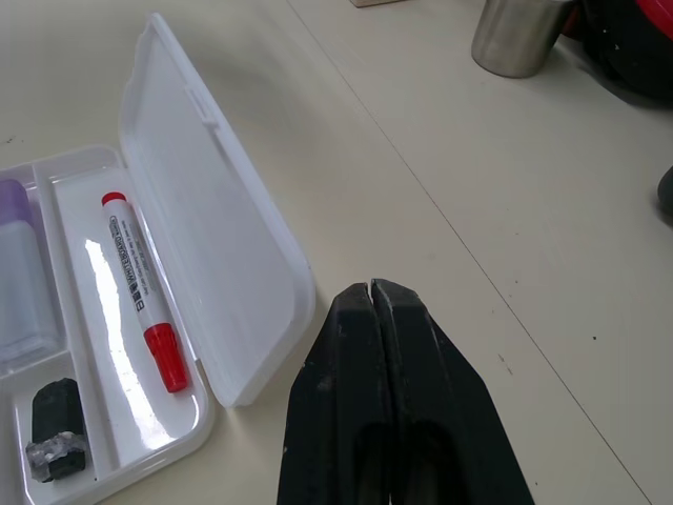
breadth of the red marker ... 1.6 centimetres.
3D dist the case at (197, 226) to the red marker at (143, 286) ... 5.6 centimetres.
